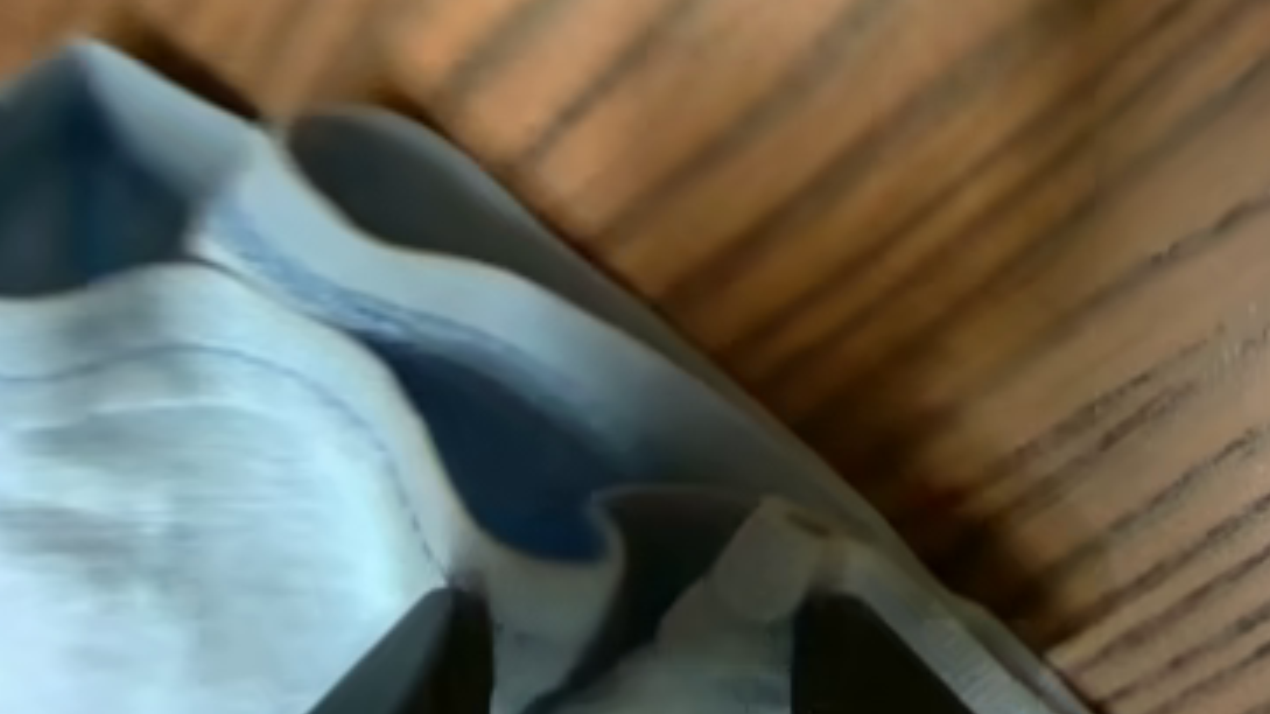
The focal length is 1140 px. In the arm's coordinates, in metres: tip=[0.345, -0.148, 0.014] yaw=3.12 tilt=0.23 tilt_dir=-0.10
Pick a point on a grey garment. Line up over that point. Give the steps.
Grey garment: pixel (285, 397)
Going straight down, the gripper lands at: (654, 598)
Gap right in the picture ~ -0.033 m
Gap up in the picture ~ 0.016 m
Picture right, in the arm's axes = (cos(yaw), sin(yaw)) = (cos(3.12), sin(3.12)) = (-1.000, 0.022)
Picture up, in the arm's axes = (-sin(yaw), cos(yaw)) = (-0.022, -1.000)
Move = gap right * picture right + gap up * picture up = -0.033 * (-1.000, 0.022) + 0.016 * (-0.022, -1.000) = (0.033, -0.017) m
Target = tip + move = (0.345, -0.148) + (0.033, -0.017) = (0.378, -0.165) m
Distance to move = sqrt(0.033**2 + (-0.017)**2) = 0.037 m
Lined up to begin with (within 0.02 m)? 0.037 >= 0.02, so no
